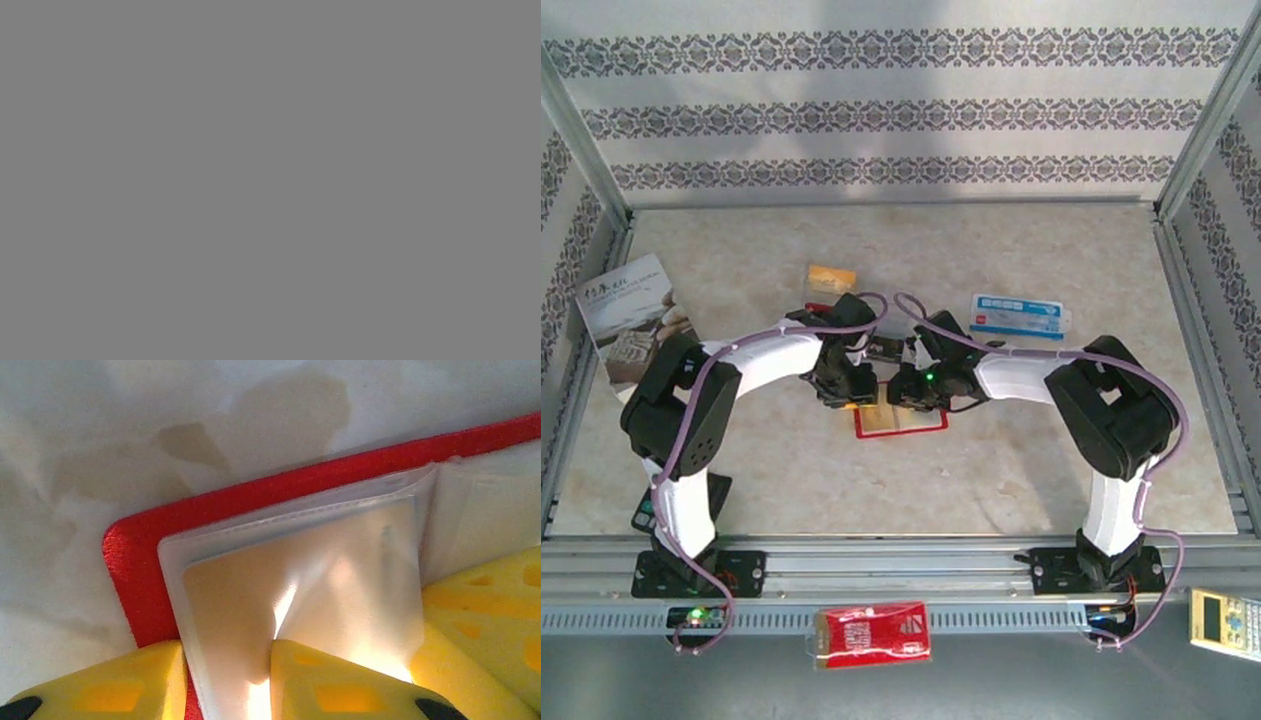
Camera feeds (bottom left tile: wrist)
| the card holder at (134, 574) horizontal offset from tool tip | 19 millimeters left |
